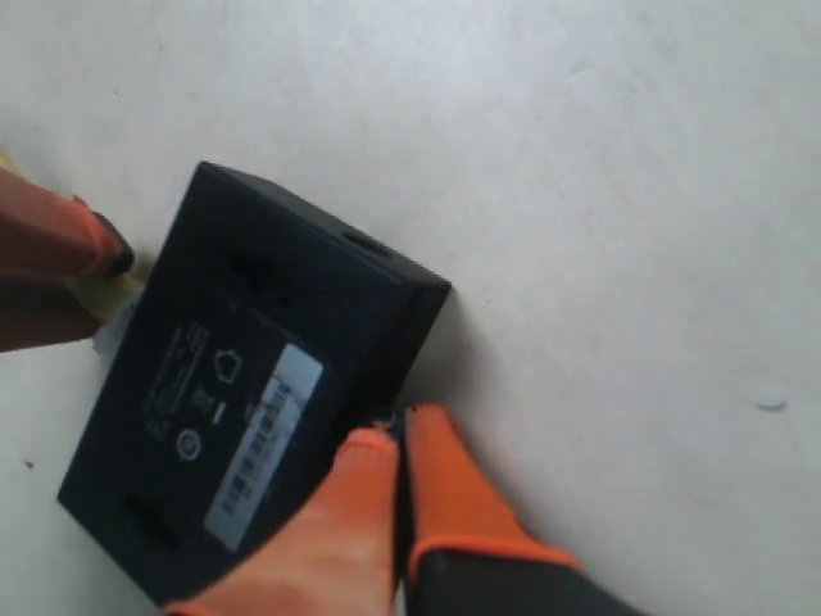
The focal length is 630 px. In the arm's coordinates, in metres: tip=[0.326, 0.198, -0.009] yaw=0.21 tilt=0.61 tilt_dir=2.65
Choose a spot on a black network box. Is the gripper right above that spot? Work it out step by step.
Black network box: pixel (280, 326)
Going straight down, the gripper lands at: (422, 443)
Gap right in the image ≈ -0.015 m
Gap up in the image ≈ 0.024 m
Image right, in the arm's axes = (cos(yaw), sin(yaw)) = (cos(0.21), sin(0.21)) = (0.978, 0.208)
Image up, in the arm's axes = (-sin(yaw), cos(yaw)) = (-0.208, 0.978)
Move = gap right × image right + gap up × image up = -0.015 × (0.978, 0.208) + 0.024 × (-0.208, 0.978) = (-0.020, 0.020) m
New position = tip + move = (0.326, 0.198) + (-0.020, 0.020) = (0.306, 0.218) m
Length of the move = √((-0.020)² + 0.020²) = 0.028 m
Lined up (within 0.02 m)? 0.028 ≥ 0.02, so no
